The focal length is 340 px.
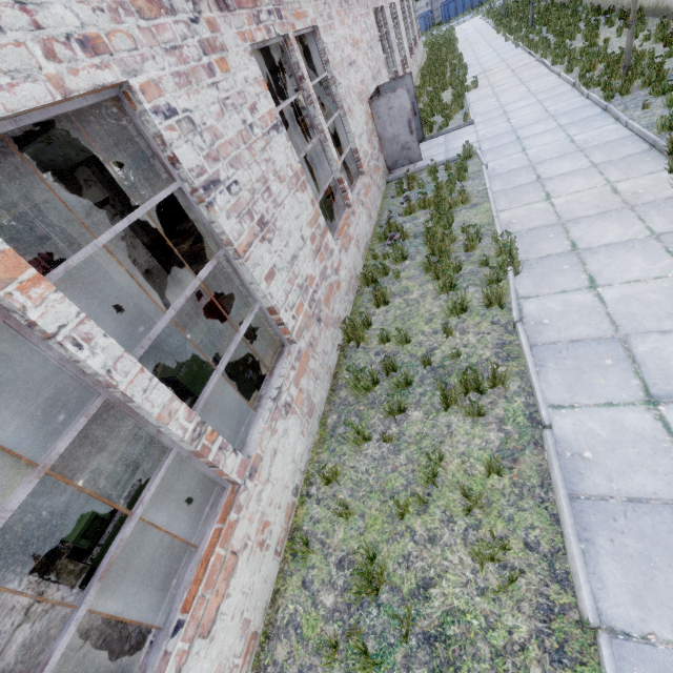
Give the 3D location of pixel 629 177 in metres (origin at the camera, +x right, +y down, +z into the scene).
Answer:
(5.57, -3.03, 6.39)

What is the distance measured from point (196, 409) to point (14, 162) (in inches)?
190

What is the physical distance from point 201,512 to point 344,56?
1052 centimetres

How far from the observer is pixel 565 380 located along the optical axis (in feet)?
13.3

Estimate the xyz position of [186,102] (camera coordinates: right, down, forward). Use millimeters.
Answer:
(-1496, -2336, 3359)

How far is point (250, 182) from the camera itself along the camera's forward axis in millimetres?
4180

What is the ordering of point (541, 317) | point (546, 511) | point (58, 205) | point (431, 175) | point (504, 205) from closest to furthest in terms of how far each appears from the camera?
point (546, 511) < point (541, 317) < point (58, 205) < point (504, 205) < point (431, 175)

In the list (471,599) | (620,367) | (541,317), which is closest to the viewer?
(471,599)

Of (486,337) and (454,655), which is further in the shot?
(486,337)

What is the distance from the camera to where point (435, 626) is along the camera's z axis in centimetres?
291

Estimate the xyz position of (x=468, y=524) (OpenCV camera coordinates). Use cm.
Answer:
(132, 187, 336)

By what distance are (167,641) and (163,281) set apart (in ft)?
18.0

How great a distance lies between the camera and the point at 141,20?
298cm

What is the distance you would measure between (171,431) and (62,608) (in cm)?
377

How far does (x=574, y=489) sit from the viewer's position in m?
3.23

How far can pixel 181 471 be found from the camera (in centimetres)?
405

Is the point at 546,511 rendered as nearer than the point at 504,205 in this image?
Yes

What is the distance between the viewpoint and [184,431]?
9.37 feet

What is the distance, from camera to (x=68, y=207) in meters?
5.17

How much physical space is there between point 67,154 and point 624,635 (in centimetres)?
779

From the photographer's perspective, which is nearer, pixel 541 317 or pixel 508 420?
pixel 508 420

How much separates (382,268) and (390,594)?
546 centimetres

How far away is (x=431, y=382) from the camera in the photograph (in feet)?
15.6
